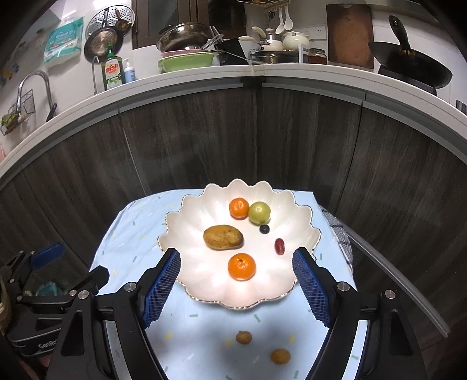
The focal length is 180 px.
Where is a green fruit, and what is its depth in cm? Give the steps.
Location: (260, 211)
Endpoints: (248, 213), (271, 213)
Span in pixels = 271 - 248 = 23 px
Real span ~ 4.7 cm
Depth = focal length * real span / span in pixels = 180 * 4.7 / 23 = 36.8 cm
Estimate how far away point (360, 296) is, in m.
0.061
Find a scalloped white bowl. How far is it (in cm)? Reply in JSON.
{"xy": [203, 275], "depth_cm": 30.1}
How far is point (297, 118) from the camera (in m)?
0.446
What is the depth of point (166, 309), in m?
0.254
